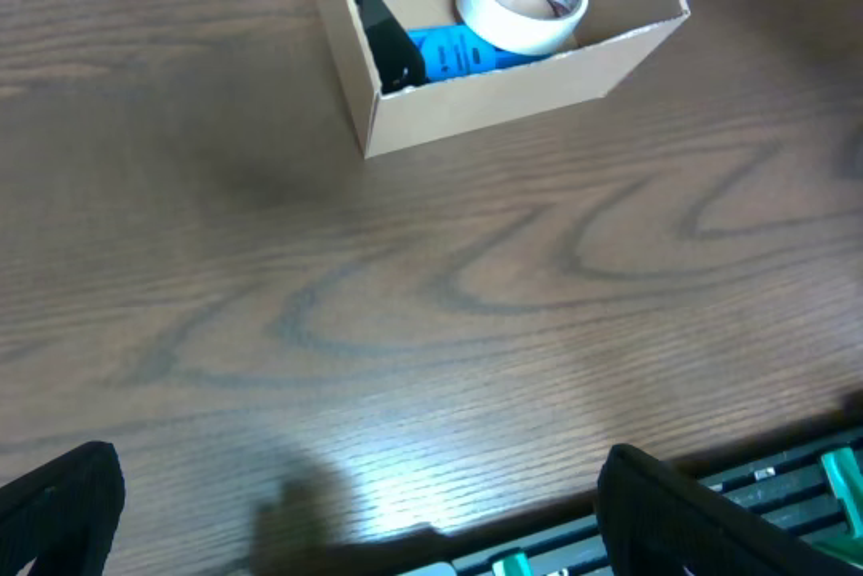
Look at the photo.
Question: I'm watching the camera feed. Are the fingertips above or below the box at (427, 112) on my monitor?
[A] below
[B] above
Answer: [A] below

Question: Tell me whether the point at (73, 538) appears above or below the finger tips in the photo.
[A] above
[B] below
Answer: [B] below

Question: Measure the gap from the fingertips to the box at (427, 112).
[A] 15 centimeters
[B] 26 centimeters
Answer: [B] 26 centimeters

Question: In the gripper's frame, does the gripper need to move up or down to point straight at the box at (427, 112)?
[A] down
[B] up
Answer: [B] up

